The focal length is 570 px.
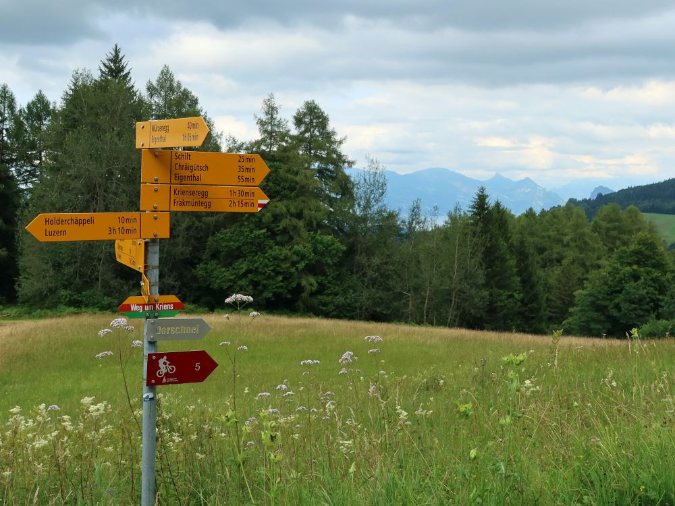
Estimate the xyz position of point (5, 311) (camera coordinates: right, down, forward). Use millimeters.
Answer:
(-20586, 3616, 35250)

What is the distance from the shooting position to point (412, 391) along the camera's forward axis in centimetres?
829

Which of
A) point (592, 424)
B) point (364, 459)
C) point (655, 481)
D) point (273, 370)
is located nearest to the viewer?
point (655, 481)

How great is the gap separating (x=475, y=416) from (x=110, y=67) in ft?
159

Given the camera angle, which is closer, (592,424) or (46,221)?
(46,221)

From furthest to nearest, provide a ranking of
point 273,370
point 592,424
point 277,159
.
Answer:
point 277,159 > point 273,370 > point 592,424

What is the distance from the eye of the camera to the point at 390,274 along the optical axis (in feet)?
147

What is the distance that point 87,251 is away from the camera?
34844 mm

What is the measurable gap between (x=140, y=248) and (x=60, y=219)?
495 millimetres

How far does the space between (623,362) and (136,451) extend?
646 centimetres

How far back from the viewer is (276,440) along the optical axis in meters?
3.29

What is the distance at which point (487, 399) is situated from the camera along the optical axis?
608 centimetres

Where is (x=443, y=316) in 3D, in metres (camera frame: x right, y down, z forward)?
(8.48, 5.12, 45.69)

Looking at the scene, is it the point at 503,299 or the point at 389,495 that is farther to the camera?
the point at 503,299

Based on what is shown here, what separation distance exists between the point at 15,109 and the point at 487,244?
40.7m

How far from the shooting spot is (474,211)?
50.8m

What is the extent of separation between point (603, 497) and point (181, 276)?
40.5 metres

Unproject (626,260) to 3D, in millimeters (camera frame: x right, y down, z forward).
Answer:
(25183, 617, 49562)

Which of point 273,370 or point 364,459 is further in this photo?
point 273,370

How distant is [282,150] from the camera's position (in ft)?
142

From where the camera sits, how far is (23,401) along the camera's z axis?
1104cm

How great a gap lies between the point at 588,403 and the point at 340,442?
2262 mm

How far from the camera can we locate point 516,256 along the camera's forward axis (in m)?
56.4
